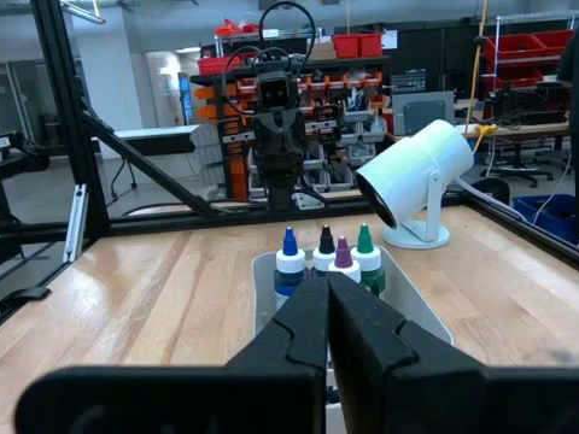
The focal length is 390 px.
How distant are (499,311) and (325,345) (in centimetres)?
42.5

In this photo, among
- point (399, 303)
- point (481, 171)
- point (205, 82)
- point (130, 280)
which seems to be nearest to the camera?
point (399, 303)

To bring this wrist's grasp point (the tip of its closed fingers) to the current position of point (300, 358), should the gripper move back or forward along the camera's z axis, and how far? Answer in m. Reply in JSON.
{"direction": "back", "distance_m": 0.049}

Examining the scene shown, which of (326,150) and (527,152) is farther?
(527,152)

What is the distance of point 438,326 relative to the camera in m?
0.27

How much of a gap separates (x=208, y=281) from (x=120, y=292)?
121 mm

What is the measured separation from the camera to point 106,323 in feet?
1.51

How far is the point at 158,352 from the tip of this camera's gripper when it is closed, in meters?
0.35

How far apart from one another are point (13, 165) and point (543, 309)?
84.5 centimetres

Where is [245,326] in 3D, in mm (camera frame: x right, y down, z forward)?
(-49, 122, 436)

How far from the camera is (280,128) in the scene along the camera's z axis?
55.8cm

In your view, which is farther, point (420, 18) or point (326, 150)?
point (420, 18)

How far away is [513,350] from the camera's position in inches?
14.17

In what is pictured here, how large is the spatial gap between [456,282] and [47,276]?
600 millimetres

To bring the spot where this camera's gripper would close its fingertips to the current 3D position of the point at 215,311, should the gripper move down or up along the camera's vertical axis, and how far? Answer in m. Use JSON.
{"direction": "down", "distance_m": 0.095}

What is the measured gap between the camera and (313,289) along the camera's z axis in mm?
92

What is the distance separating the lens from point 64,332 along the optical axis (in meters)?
0.45

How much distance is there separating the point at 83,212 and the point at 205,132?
86.37 inches

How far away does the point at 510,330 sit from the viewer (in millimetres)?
387

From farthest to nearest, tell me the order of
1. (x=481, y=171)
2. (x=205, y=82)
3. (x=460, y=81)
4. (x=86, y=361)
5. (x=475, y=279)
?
1. (x=460, y=81)
2. (x=481, y=171)
3. (x=205, y=82)
4. (x=475, y=279)
5. (x=86, y=361)

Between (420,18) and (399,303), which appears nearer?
(399,303)

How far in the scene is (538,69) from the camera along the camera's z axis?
11.438 ft

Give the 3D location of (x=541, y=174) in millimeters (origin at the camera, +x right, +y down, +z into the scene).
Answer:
(2266, -386, 3517)

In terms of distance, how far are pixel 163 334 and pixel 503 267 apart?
17.08 inches

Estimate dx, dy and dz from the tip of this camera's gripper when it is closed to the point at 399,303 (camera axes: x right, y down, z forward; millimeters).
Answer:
(85, 55, 228)

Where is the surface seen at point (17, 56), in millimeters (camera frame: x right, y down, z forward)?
(-2896, -1715, 4124)

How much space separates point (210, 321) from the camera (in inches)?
17.72
